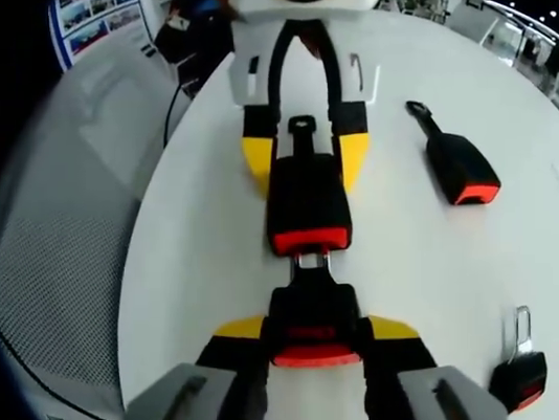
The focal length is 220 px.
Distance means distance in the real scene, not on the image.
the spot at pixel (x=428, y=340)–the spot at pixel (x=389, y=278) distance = 0.051 m
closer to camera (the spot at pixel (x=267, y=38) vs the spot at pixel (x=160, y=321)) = The spot at pixel (x=267, y=38)
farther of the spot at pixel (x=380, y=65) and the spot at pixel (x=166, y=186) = The spot at pixel (x=380, y=65)
